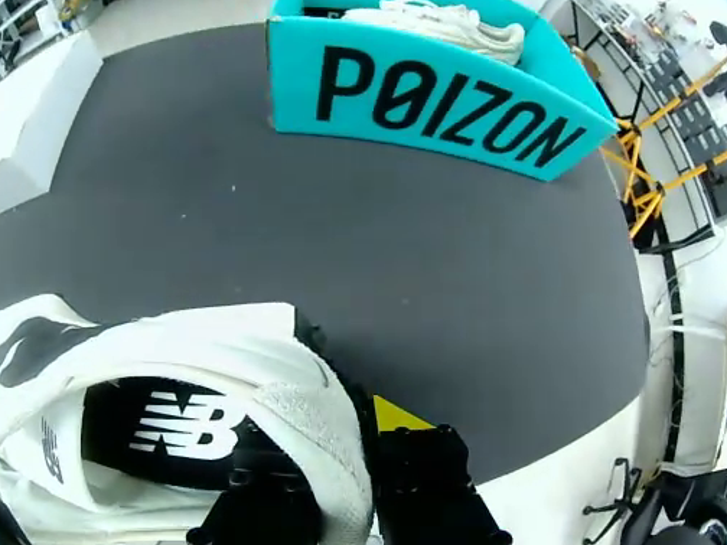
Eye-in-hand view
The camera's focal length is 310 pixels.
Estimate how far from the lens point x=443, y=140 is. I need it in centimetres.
33.3 cm
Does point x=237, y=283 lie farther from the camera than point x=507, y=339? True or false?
false
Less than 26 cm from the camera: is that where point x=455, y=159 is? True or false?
false
